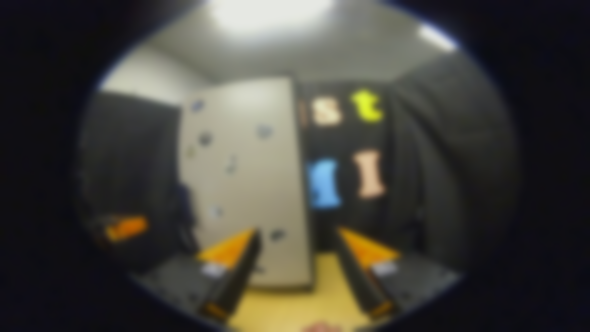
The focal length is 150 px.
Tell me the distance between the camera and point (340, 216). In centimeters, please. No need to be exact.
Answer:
84 cm
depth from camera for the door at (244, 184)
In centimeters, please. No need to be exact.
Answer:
38 cm
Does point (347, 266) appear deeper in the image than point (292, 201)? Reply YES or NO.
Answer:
NO
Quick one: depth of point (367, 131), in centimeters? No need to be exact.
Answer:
86 cm
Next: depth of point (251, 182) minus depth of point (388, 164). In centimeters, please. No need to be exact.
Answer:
-44 cm
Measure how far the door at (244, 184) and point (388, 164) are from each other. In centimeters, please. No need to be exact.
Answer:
86 cm
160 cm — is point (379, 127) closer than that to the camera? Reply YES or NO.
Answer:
YES
